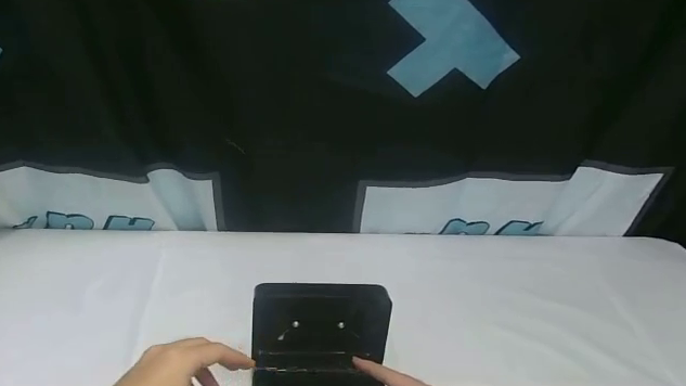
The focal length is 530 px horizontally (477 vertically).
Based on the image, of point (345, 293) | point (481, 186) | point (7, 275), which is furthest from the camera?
point (481, 186)

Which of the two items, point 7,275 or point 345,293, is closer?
point 345,293

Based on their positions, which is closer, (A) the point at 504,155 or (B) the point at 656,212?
(A) the point at 504,155

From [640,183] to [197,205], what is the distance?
579 mm

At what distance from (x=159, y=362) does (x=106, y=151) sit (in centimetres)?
33.7

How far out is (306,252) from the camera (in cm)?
70.6

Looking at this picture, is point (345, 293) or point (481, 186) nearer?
point (345, 293)

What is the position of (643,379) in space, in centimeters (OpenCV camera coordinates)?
(30.1, 21.0, 58.6)

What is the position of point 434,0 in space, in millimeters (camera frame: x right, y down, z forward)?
(86, -206, 519)

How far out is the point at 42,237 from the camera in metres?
0.667

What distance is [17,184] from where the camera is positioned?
2.040 ft

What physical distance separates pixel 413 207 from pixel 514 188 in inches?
5.17

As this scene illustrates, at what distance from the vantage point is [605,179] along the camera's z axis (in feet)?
2.413

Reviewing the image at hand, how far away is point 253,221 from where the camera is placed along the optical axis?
0.718 meters

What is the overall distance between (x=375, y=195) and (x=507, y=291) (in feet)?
0.670

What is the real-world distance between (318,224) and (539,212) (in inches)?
11.84

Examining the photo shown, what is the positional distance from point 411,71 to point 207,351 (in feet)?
1.214

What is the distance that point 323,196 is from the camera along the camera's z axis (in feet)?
2.268

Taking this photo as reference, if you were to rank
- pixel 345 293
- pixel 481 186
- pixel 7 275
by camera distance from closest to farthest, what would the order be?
pixel 345 293 < pixel 7 275 < pixel 481 186

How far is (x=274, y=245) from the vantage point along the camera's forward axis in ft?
2.329

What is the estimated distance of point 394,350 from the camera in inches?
22.97

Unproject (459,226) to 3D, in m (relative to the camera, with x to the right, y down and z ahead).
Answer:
(0.162, 0.053, 0.776)

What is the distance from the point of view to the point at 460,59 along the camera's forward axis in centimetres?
56.7
